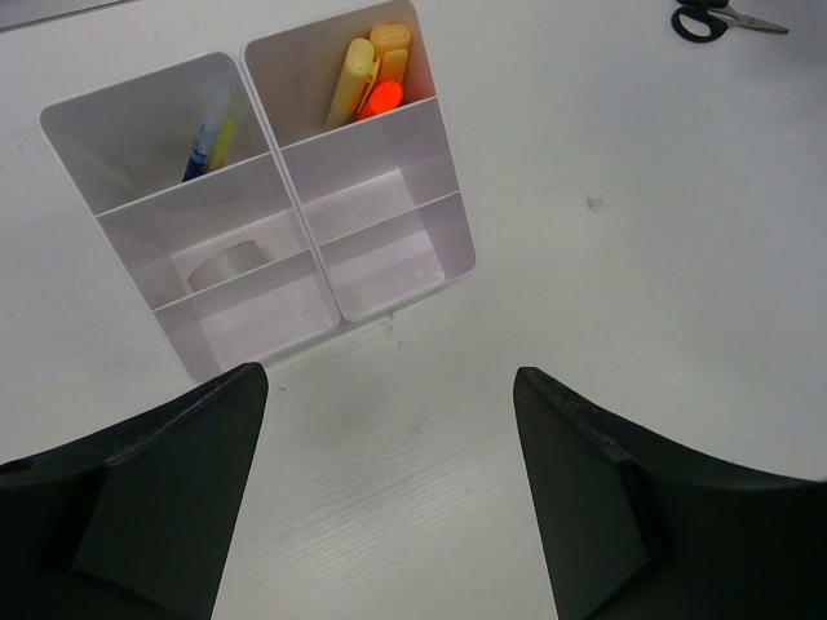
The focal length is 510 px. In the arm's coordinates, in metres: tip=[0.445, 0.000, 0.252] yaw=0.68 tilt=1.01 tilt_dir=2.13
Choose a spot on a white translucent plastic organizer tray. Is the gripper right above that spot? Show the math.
White translucent plastic organizer tray: pixel (352, 209)
Where the gripper would land: (345, 376)
Error right in the picture ≈ 0.003 m
Error up in the picture ≈ 0.125 m
Picture right, in the arm's axes = (cos(yaw), sin(yaw)) = (cos(0.68), sin(0.68)) = (0.778, 0.629)
Picture up, in the arm's axes = (-sin(yaw), cos(yaw)) = (-0.629, 0.778)
Move = error right × picture right + error up × picture up = 0.003 × (0.778, 0.629) + 0.125 × (-0.629, 0.778) = (-0.076, 0.099) m
Target = tip + move = (0.445, 0.000) + (-0.076, 0.099) = (0.369, 0.099) m
Distance to move = √((-0.076)² + 0.099²) = 0.125 m
Lined up (within 0.02 m)? 0.125 ≥ 0.02, so no
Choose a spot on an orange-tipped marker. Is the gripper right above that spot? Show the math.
Orange-tipped marker: pixel (385, 97)
Where the gripper would land: (345, 376)
Error right in the picture ≈ 0.013 m
Error up in the picture ≈ 0.155 m
Picture right, in the arm's axes = (cos(yaw), sin(yaw)) = (cos(0.68), sin(0.68)) = (0.778, 0.629)
Picture up, in the arm's axes = (-sin(yaw), cos(yaw)) = (-0.629, 0.778)
Move = error right × picture right + error up × picture up = 0.013 × (0.778, 0.629) + 0.155 × (-0.629, 0.778) = (-0.087, 0.129) m
Target = tip + move = (0.445, 0.000) + (-0.087, 0.129) = (0.358, 0.129) m
Distance to move = √((-0.087)² + 0.129²) = 0.156 m
Lined up (within 0.02 m)? 0.156 ≥ 0.02, so no
